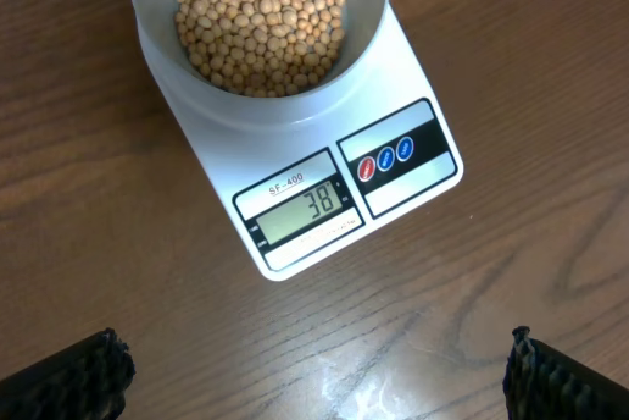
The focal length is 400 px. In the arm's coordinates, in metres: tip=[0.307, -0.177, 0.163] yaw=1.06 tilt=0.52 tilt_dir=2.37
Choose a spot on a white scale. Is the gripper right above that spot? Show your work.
White scale: pixel (327, 159)
Spot straight below the gripper: (282, 281)
Gap right in the picture ≈ 0.025 m
Gap up in the picture ≈ 0.078 m
Picture right, in the arm's axes = (cos(yaw), sin(yaw)) = (cos(1.06), sin(1.06)) = (0.489, 0.872)
Picture up, in the arm's axes = (-sin(yaw), cos(yaw)) = (-0.872, 0.489)
Move = gap right × picture right + gap up × picture up = 0.025 × (0.489, 0.872) + 0.078 × (-0.872, 0.489) = (-0.056, 0.060) m
Target = tip + move = (0.307, -0.177) + (-0.056, 0.060) = (0.251, -0.117) m
Distance to move = √((-0.056)² + 0.060²) = 0.082 m
Lined up (within 0.02 m)? 0.082 ≥ 0.02, so no
